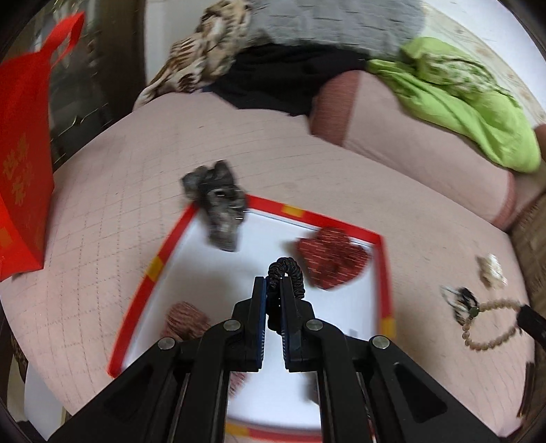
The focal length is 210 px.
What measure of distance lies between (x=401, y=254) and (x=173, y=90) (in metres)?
0.80

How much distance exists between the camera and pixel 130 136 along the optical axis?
415 mm

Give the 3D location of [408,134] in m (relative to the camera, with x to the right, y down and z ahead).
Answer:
(0.355, -0.233, 0.447)

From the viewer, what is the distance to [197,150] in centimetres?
39.3

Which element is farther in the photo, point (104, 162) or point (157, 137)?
point (157, 137)

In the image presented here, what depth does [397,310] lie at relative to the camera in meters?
0.24

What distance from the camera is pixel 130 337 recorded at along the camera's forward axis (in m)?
0.16

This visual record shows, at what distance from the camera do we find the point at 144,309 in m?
0.18

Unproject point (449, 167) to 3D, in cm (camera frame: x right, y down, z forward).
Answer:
(50.4, -15.9, 44.1)

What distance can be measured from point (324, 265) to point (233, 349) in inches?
6.53

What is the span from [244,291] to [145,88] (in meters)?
0.74

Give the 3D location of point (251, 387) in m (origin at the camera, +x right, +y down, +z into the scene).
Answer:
(-0.020, 0.155, 0.156)

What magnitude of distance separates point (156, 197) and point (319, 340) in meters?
0.32

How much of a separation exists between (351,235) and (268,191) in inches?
5.79

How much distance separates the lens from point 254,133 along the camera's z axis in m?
0.46

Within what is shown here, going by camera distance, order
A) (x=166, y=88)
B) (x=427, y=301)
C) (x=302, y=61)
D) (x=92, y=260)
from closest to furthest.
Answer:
1. (x=92, y=260)
2. (x=427, y=301)
3. (x=302, y=61)
4. (x=166, y=88)

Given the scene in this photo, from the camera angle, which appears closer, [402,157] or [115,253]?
[115,253]

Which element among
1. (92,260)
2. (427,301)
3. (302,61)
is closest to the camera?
(92,260)

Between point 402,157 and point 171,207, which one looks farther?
point 402,157

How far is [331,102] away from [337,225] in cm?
38.3

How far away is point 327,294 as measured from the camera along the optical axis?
0.768 ft

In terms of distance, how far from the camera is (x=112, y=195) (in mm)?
287

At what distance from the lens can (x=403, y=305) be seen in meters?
0.24
